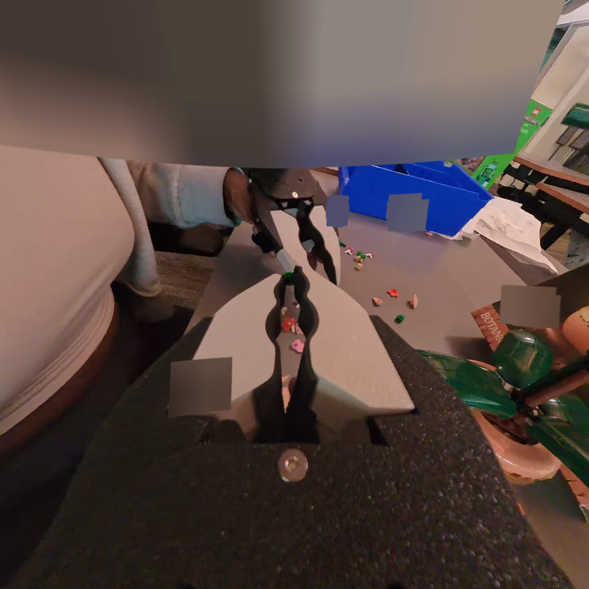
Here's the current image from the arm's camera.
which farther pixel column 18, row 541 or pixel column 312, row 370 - Pixel column 18, row 541.
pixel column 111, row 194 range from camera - 8.8 in.
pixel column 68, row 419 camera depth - 9.0 in.
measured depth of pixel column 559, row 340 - 9.2 in.
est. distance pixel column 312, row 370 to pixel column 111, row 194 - 10.0 in.
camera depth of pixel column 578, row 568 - 6.9 in.
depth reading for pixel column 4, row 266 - 5.5 in.
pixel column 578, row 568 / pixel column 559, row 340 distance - 6.7 in.
